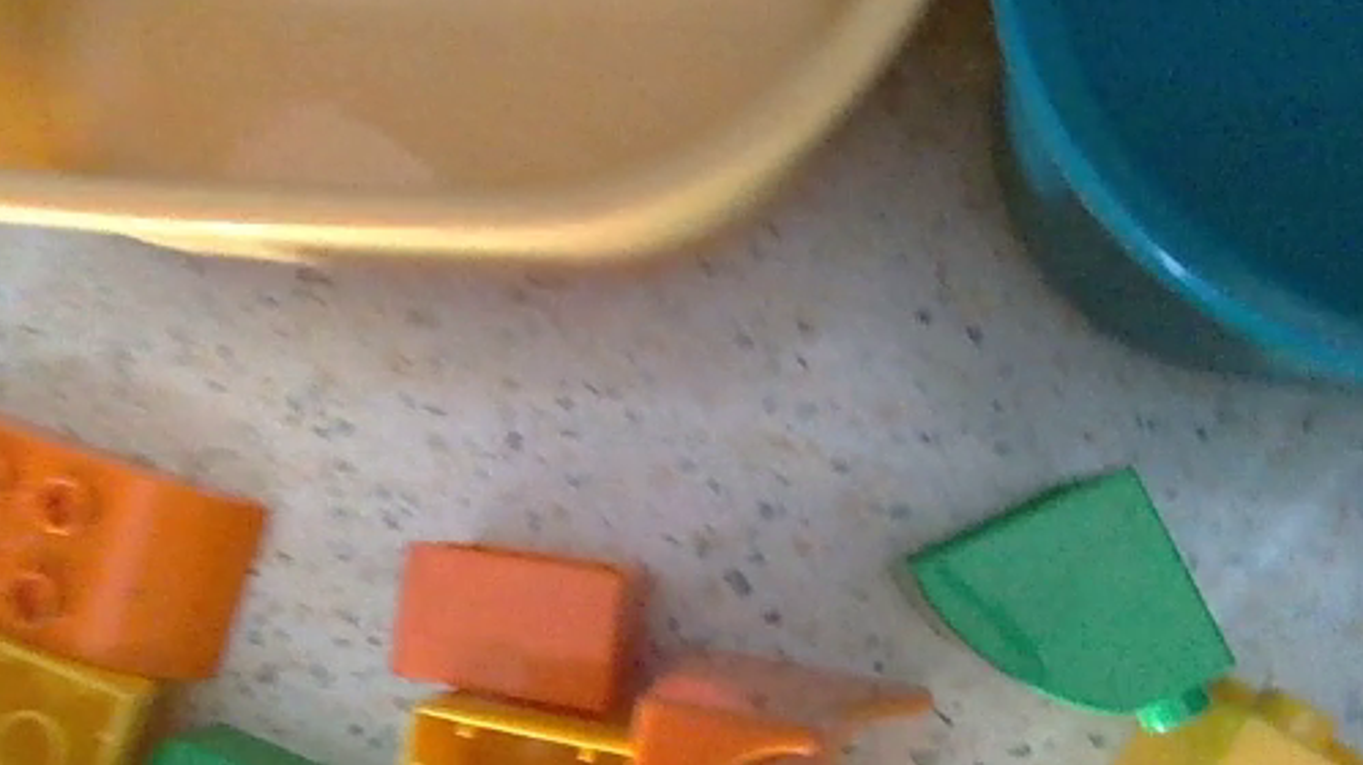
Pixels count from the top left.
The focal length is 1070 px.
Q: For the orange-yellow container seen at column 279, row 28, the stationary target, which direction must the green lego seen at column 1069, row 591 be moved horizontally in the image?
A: left
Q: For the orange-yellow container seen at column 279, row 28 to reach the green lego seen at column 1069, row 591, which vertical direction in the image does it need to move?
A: down
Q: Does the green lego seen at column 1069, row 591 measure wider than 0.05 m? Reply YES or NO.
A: NO
